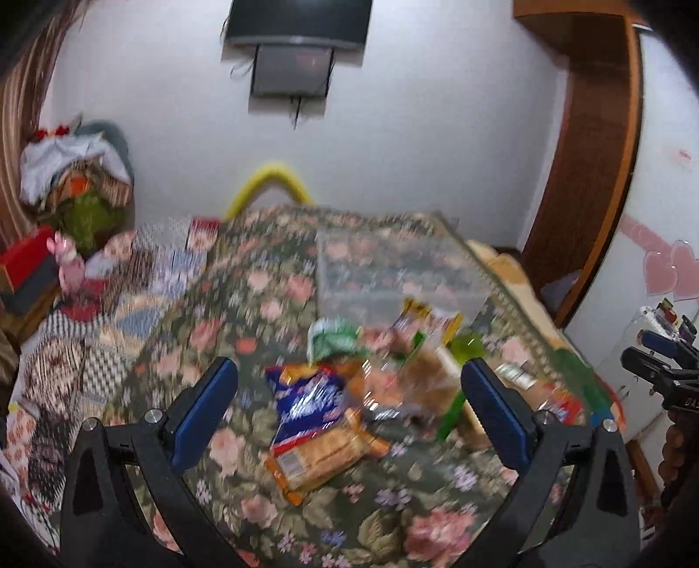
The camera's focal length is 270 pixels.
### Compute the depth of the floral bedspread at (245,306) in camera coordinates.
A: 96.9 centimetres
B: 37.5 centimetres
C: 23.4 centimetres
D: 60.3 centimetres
B

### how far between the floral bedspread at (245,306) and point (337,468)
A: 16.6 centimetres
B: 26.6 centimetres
B

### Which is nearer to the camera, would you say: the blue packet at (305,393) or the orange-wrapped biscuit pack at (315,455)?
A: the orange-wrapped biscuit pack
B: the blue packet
A

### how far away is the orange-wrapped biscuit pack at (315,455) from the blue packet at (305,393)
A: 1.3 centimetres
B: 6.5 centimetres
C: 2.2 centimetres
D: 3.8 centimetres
B

